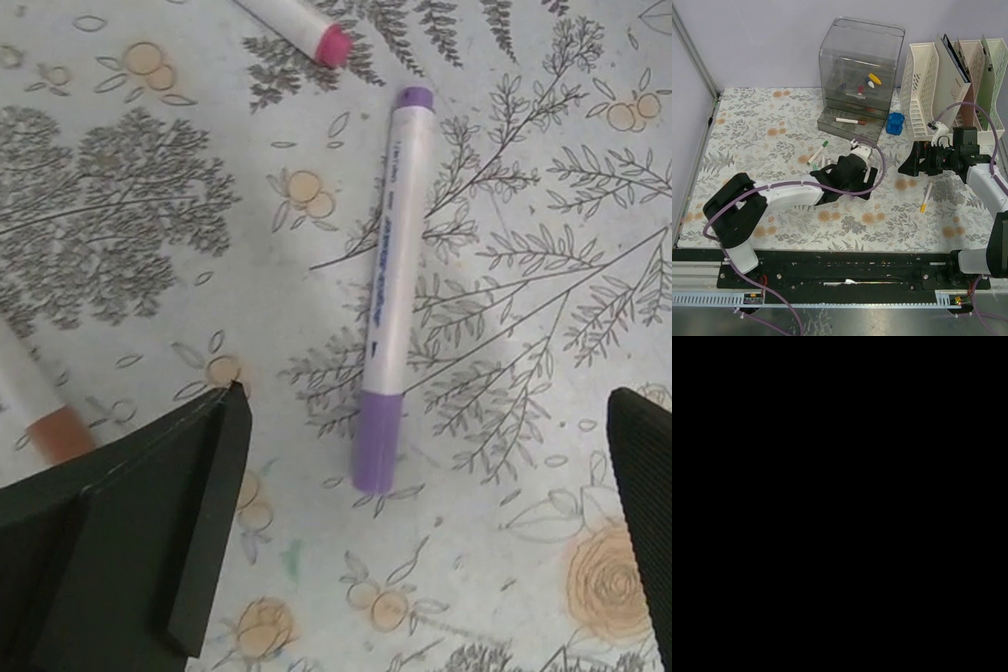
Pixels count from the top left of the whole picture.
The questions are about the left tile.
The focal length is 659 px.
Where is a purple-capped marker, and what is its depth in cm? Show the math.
Position in the image: (390, 260)
Endpoints: (372, 493), (418, 87)
Size in the image = √((418 − 372)² + (493 − 87)²) = 409 px
Physical size ≈ 12.2 cm
Distance = focal length × physical size / size in the image = 659 × 12.2 / 409 = 19.7 cm
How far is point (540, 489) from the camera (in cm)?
21.3
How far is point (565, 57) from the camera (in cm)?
21.2
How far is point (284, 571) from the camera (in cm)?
20.3
